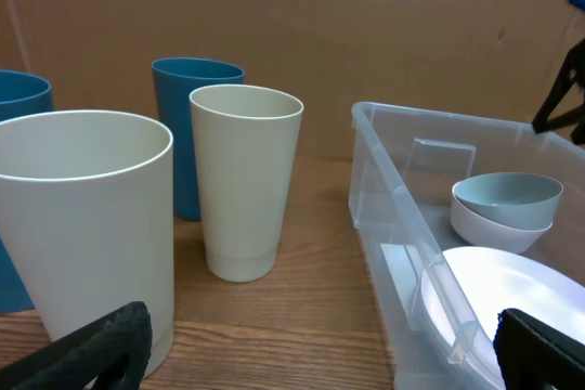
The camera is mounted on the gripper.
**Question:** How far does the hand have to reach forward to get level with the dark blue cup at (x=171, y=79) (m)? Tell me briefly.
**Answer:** 0.258 metres in the pointing direction.

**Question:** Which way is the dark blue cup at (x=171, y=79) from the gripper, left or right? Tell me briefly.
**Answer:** Easy: left.

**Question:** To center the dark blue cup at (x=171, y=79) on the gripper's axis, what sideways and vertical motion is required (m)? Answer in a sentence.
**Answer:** The gripper should go 0.139 metres to the left and 0.028 metres up.

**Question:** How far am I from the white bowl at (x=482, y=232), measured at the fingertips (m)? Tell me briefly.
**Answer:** 0.361 metres, roughly.

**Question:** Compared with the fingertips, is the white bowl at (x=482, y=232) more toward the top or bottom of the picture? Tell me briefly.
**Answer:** The white bowl at (x=482, y=232) is closer to the top edge than the fingertips.

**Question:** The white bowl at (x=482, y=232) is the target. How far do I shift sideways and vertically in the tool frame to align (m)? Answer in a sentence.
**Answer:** The alignment correction needed for the white bowl at (x=482, y=232) in the gripper's frame is 0.181 metres to the right and 0.144 metres down.

